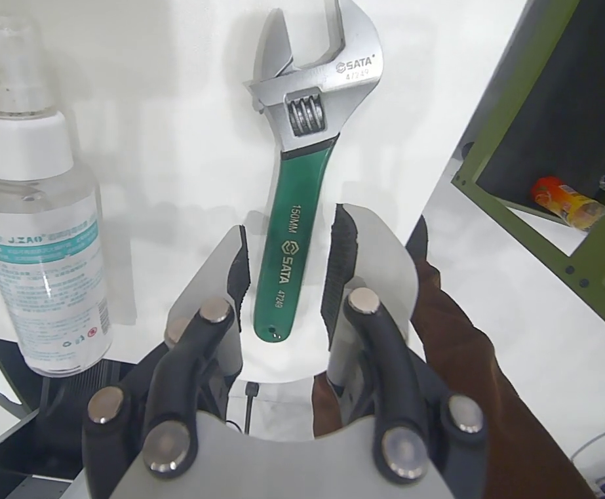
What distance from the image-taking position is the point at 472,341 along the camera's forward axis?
0.605 m

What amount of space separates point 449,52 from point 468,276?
0.979m

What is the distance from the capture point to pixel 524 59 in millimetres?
528

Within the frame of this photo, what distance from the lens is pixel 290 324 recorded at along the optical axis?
6.44 inches

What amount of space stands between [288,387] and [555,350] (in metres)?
1.027

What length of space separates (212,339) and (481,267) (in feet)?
3.376

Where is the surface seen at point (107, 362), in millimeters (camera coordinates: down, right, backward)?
(214, -367, -583)

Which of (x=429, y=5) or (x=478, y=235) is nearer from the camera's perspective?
(x=429, y=5)

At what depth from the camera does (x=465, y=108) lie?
113 millimetres

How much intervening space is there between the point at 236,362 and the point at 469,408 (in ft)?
0.193

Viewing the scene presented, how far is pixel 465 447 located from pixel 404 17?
12.0 cm

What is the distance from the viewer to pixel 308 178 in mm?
121

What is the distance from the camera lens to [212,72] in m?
0.105

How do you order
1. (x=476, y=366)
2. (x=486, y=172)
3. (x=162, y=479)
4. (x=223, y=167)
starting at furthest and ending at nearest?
(x=486, y=172)
(x=476, y=366)
(x=223, y=167)
(x=162, y=479)

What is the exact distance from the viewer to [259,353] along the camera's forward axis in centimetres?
19.2

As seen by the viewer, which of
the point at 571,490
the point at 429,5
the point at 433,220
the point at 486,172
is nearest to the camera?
the point at 429,5

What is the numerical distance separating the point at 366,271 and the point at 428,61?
75mm

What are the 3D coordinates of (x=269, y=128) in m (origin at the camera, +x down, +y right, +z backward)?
(-0.045, -0.013, -0.117)

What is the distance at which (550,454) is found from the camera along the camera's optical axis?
422 mm

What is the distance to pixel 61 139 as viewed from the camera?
0.099 meters

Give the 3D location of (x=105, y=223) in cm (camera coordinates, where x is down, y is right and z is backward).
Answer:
(-1.1, -8.9, -13.8)

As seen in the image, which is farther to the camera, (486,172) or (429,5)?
(486,172)
